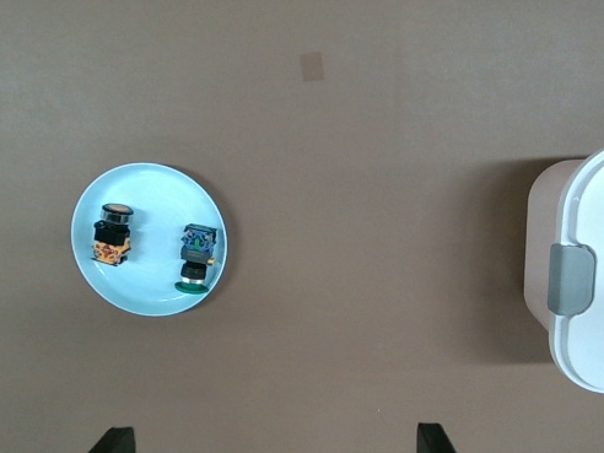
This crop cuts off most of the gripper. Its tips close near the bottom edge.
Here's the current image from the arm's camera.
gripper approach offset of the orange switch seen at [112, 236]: 39 cm
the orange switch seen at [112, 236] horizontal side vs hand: left
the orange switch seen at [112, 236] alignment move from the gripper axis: left 22 cm; up 5 cm
